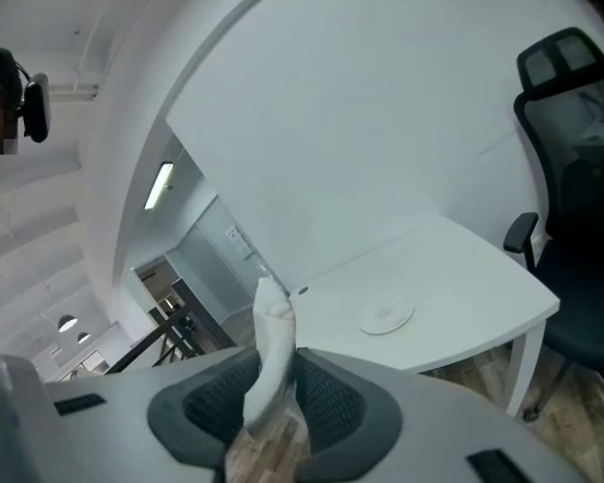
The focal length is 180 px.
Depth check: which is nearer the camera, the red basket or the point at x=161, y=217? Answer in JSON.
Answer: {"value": null}
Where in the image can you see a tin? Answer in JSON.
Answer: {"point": null}
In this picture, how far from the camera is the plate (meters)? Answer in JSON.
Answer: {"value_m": 0.42}
